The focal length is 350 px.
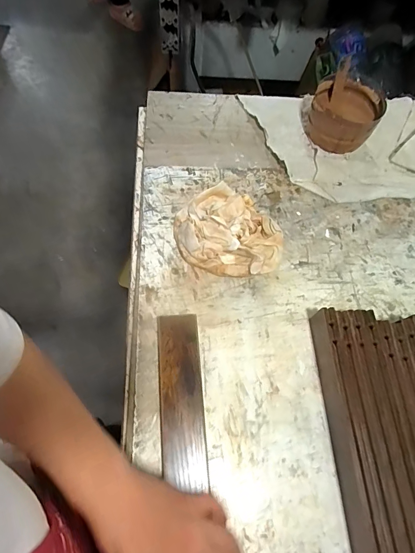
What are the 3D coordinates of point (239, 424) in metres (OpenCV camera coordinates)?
(0.035, 0.164, 0.388)

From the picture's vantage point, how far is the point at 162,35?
40.55 inches

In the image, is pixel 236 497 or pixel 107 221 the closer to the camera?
pixel 236 497

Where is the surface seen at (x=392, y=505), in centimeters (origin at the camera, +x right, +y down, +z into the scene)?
(17.7, 21.9, 33.4)

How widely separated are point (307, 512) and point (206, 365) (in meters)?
0.181

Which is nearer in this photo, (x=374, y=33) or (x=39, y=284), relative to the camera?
(x=374, y=33)

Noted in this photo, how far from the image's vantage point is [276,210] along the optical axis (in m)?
0.504

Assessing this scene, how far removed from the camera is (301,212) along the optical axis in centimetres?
50.4

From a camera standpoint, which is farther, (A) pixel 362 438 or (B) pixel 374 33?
(B) pixel 374 33

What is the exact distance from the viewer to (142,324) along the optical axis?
422 millimetres

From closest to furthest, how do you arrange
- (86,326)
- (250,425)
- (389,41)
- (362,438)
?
(362,438) → (250,425) → (389,41) → (86,326)

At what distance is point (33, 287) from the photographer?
1.415 metres

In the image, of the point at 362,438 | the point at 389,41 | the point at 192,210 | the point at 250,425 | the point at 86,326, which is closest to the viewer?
the point at 362,438

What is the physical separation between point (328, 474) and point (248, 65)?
145.6 centimetres

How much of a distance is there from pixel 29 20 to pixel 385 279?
2.730 meters

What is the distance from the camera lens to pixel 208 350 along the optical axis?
0.417 meters

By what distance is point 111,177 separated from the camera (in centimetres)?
168.9

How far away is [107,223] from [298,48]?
1.035 metres

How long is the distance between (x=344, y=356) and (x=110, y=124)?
1767 millimetres

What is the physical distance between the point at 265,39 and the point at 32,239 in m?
1.228

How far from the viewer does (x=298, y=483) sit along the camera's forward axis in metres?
0.370

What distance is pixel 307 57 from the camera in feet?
4.418

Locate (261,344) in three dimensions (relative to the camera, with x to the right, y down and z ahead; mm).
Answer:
(66, 83, 423)
